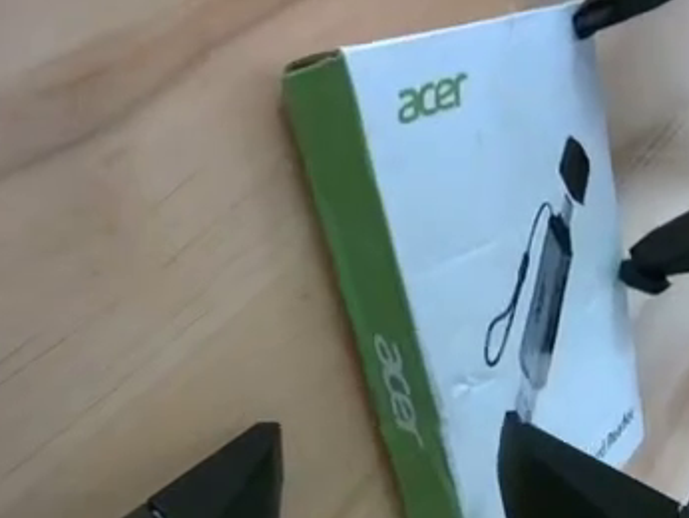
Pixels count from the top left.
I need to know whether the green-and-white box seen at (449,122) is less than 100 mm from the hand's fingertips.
Yes.
